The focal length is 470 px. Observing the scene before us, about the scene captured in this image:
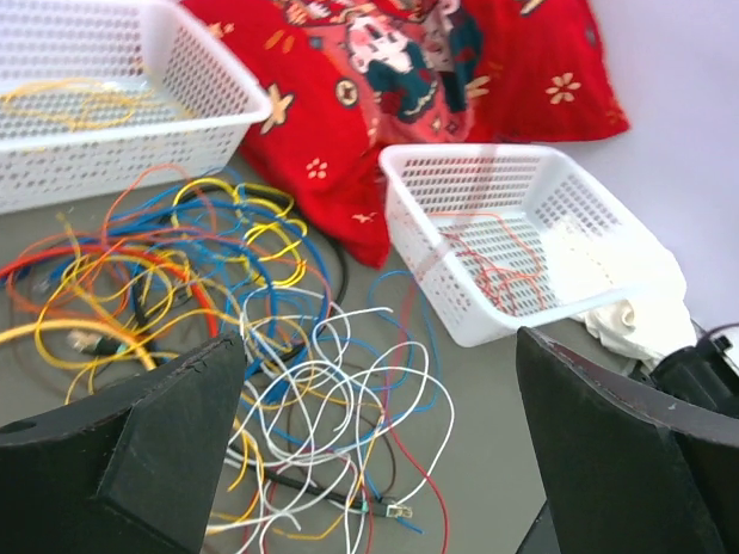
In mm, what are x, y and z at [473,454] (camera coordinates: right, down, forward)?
(98, 167, 436)

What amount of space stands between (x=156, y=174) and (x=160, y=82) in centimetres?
20.5

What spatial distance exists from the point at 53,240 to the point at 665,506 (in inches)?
19.53

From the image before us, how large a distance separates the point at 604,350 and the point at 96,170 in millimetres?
619

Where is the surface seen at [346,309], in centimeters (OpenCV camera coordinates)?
(-2.4, 3.5, 49.7)

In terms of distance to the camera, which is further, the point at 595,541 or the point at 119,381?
the point at 119,381

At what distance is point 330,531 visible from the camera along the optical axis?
0.346 metres

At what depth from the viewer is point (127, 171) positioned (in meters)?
0.460

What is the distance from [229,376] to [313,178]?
429 millimetres

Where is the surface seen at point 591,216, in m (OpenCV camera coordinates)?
(0.323, -0.087, 0.671)

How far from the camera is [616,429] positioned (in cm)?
8.4

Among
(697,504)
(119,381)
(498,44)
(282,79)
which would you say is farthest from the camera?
(498,44)

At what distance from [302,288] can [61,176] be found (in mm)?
242

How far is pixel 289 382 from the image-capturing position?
0.408 meters

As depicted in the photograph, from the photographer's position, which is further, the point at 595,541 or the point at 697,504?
the point at 595,541

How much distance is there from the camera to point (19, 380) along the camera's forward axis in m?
0.342

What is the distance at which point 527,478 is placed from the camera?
1.439 feet

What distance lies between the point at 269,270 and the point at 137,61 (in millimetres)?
357

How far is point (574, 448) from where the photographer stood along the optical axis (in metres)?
0.102

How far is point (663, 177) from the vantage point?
2.256 feet

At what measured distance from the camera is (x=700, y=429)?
2.75 inches

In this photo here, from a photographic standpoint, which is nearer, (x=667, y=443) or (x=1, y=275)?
(x=667, y=443)

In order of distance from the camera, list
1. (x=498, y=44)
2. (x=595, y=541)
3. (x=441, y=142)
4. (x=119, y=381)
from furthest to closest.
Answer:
(x=441, y=142) > (x=498, y=44) > (x=119, y=381) > (x=595, y=541)
